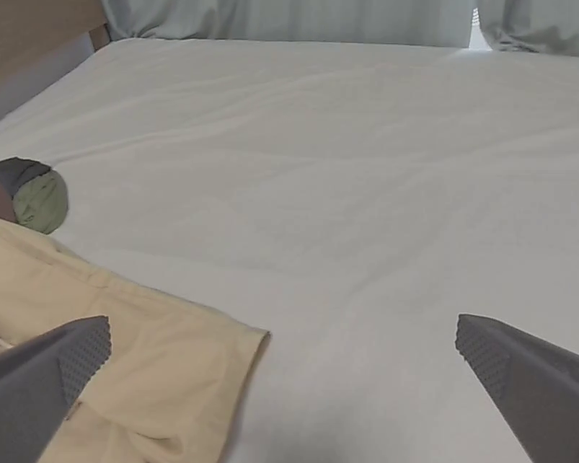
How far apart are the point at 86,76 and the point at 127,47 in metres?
0.270

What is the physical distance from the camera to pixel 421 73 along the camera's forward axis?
0.939 m

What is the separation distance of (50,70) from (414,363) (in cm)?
145.9

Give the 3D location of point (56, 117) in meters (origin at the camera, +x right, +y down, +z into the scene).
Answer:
(-0.653, -0.288, 0.900)

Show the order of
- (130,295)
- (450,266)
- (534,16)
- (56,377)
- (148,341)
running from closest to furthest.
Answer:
(56,377), (148,341), (130,295), (450,266), (534,16)

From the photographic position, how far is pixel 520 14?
940mm

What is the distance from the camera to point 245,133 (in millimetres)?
777

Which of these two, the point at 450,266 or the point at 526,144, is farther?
the point at 526,144

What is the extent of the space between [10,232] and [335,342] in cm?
43.5

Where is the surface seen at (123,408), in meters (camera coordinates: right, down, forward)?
(-0.158, 0.179, 0.346)

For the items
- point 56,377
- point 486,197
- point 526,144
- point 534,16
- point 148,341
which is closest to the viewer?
point 56,377

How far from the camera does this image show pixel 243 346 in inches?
15.72

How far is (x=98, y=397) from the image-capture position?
1.165 ft

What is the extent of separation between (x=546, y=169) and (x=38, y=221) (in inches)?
36.67

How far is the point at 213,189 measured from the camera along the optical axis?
2.164ft

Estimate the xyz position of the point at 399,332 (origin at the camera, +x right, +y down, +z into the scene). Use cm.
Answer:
(12.9, 12.4, 44.6)

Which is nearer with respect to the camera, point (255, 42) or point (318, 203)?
point (318, 203)

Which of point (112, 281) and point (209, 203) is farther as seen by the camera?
point (209, 203)

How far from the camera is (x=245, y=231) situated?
22.94 inches

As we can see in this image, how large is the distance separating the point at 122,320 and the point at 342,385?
0.817 ft

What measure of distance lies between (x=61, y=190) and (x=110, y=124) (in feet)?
0.856

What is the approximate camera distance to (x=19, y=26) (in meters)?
0.937

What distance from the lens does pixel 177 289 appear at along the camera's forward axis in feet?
1.699
